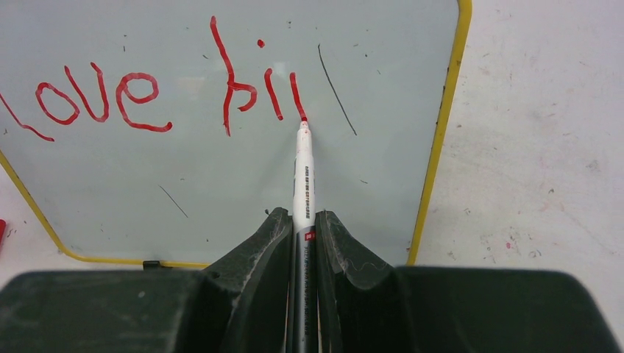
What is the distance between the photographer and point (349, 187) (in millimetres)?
207

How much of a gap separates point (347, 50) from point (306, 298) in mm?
119

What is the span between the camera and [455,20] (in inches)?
5.71

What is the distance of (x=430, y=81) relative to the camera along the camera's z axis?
0.162 metres

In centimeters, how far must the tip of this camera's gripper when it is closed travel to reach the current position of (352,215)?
7.9

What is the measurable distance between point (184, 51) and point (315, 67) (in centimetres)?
7.1

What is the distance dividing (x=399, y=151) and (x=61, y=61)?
0.201 m

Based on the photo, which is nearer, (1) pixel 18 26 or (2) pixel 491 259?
(1) pixel 18 26

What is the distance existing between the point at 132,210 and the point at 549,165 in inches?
14.98

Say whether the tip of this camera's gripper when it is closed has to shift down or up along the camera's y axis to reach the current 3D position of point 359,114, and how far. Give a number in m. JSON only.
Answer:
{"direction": "up", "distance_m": 0.053}

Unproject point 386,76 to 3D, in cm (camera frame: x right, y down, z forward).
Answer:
(4.0, -5.1, 16.4)

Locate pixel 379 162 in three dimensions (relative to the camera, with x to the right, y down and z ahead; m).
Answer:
(0.042, -0.008, 0.194)

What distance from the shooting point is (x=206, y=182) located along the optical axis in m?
0.221

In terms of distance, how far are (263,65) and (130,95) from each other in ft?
0.278

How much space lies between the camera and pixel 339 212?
0.220m

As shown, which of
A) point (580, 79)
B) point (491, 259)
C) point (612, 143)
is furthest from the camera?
point (580, 79)

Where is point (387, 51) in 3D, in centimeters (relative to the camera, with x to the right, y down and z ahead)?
(3.8, -6.2, 15.7)

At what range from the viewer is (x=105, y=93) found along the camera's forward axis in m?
0.189

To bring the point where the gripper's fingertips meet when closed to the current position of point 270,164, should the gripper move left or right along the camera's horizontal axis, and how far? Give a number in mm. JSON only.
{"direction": "left", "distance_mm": 22}

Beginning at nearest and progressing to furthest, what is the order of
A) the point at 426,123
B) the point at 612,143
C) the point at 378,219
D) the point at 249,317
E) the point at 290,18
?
the point at 249,317, the point at 290,18, the point at 426,123, the point at 378,219, the point at 612,143

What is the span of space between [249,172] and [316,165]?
0.046m

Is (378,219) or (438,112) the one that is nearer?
(438,112)

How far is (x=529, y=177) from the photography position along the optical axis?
30.8cm

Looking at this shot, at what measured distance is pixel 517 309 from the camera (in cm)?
3.0

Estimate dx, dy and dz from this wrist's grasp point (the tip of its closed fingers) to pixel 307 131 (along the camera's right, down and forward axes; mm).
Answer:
(2, -43, 31)

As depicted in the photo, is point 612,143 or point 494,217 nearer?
point 494,217

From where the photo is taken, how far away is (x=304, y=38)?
15.9cm
